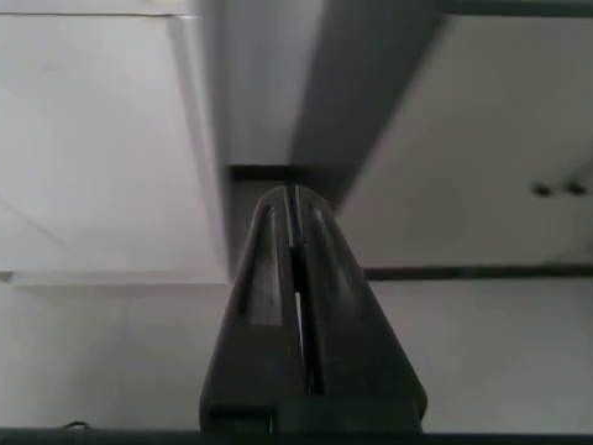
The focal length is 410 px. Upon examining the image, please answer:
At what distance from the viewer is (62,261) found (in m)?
0.874

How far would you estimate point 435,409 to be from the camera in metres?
1.087

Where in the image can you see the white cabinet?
(42, 136)

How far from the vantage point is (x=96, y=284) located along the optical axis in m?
1.036

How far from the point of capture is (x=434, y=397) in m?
1.095

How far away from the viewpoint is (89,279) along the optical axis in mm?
1031
